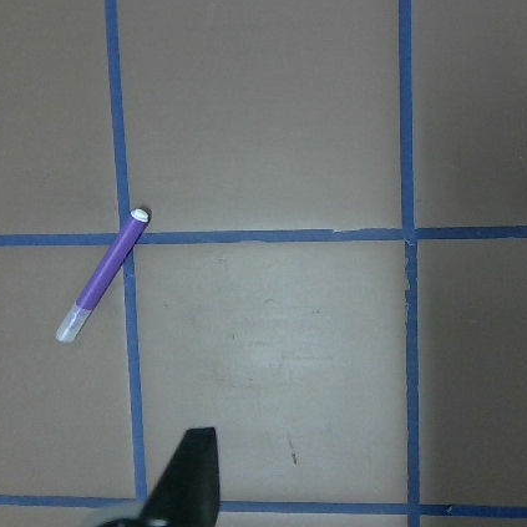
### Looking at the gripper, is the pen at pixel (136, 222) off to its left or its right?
left

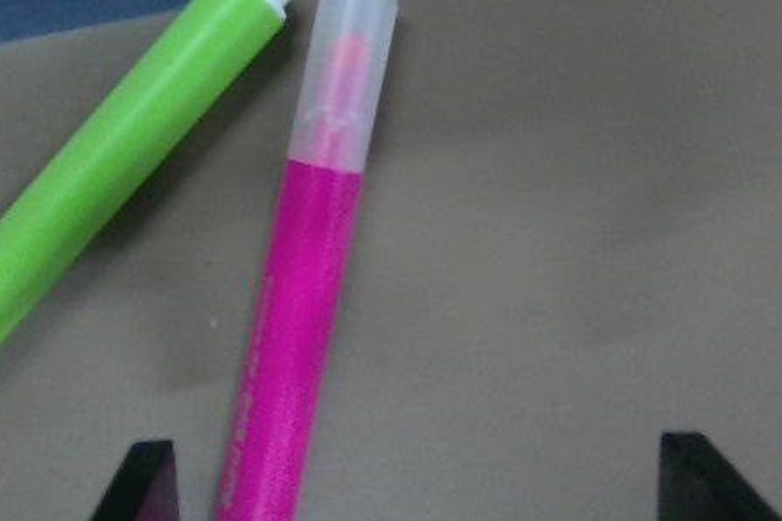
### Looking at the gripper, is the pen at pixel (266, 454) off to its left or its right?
left

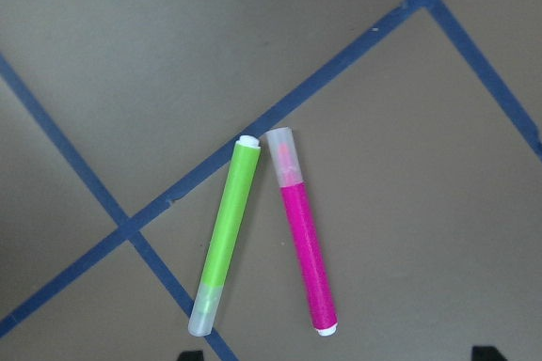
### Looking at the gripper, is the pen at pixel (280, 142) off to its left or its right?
left

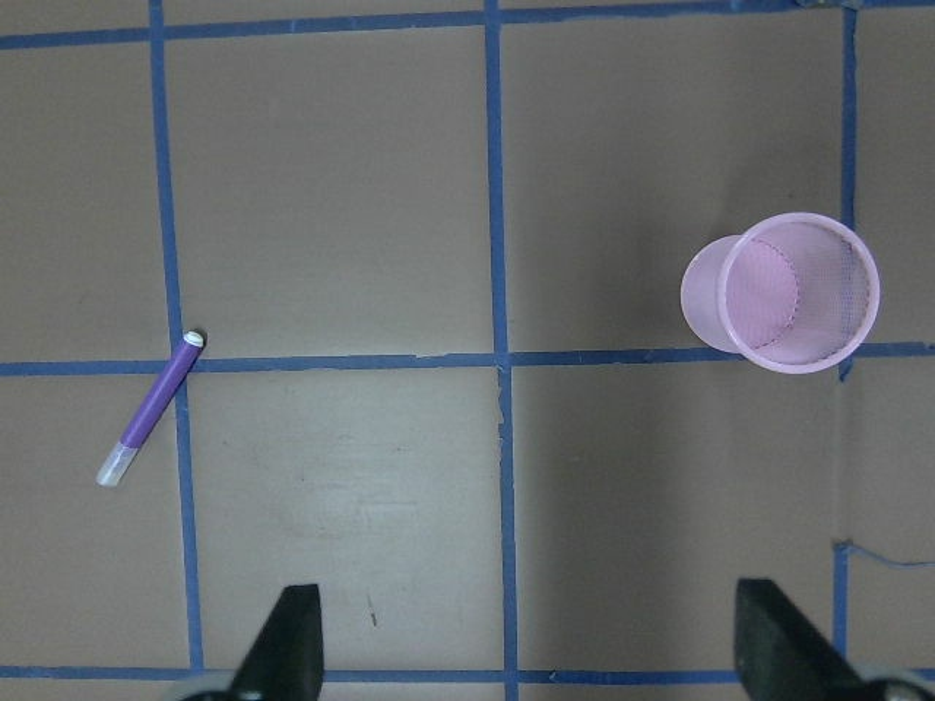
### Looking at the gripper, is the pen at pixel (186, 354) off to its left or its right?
left

